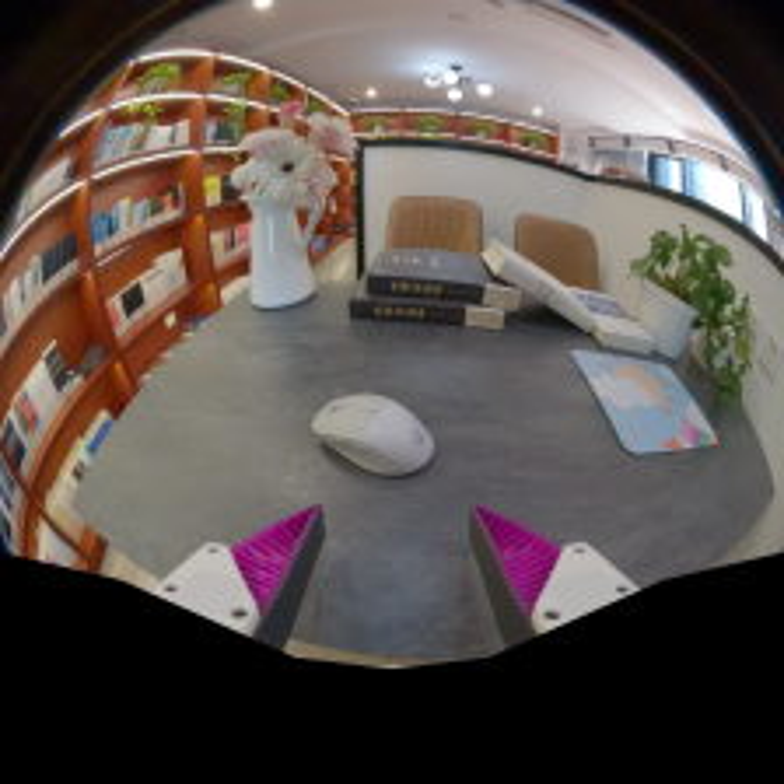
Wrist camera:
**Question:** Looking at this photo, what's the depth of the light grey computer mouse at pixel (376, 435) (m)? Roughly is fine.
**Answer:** I'd estimate 0.23 m.

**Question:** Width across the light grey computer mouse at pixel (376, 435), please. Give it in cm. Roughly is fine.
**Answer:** It measures about 6 cm.

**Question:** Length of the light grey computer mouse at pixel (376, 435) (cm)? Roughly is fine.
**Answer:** Roughly 10 cm.

